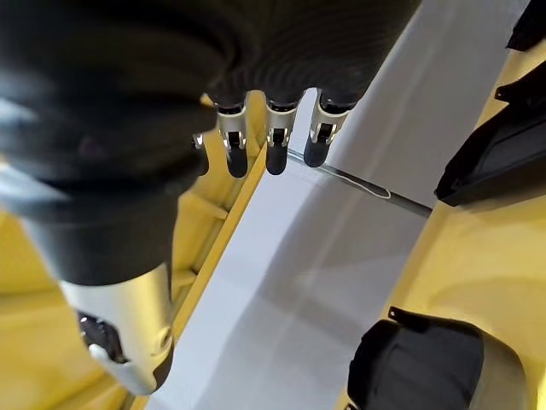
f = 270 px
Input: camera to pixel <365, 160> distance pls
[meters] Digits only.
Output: 0.856
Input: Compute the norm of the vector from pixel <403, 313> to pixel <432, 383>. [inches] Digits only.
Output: 2.9
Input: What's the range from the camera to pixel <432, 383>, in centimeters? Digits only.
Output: 24.2
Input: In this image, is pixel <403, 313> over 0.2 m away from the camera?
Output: yep
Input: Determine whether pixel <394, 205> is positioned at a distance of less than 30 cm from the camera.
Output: nope
